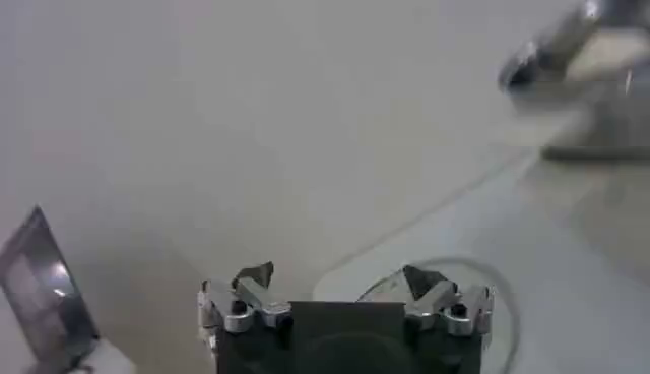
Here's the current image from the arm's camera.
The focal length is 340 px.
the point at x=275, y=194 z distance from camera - 70 cm.
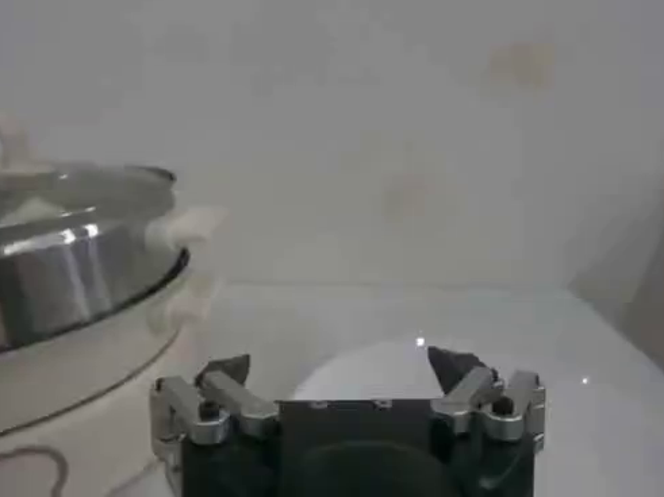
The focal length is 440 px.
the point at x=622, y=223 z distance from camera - 68 cm.
